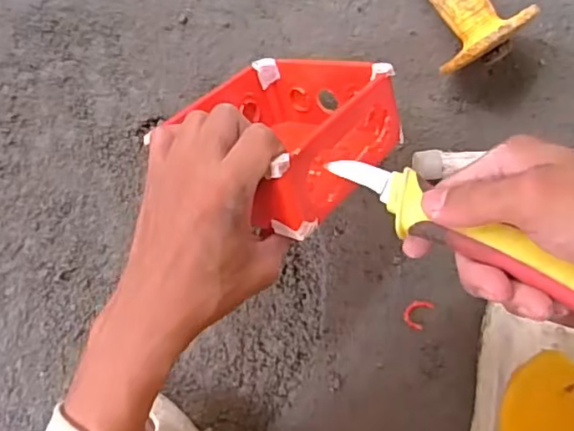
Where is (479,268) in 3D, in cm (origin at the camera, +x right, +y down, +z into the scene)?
(9.2, 2.3, 29.5)

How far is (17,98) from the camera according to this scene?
18.56 inches

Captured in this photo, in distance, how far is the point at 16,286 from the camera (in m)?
0.50

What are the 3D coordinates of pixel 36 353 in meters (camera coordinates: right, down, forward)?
(-0.196, 0.104, 0.512)

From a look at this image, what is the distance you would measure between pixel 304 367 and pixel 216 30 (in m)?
0.29

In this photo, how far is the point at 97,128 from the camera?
482 mm

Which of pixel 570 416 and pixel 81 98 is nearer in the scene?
pixel 570 416

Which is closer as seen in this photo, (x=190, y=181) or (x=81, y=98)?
(x=190, y=181)

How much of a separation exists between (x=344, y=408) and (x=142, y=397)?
236 millimetres

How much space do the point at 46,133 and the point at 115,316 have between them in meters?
0.20

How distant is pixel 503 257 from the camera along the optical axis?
288 mm

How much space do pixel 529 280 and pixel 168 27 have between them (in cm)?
33.1

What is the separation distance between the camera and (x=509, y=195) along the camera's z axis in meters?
0.26

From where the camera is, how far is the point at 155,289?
340mm

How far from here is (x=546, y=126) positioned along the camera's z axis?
515 mm

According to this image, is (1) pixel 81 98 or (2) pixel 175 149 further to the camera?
(1) pixel 81 98

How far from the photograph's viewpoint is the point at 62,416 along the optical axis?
351mm

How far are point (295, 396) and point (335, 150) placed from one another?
0.25m

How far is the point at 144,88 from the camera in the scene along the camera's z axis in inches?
18.77

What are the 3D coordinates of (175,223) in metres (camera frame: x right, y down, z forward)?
(-0.060, 0.002, 0.337)
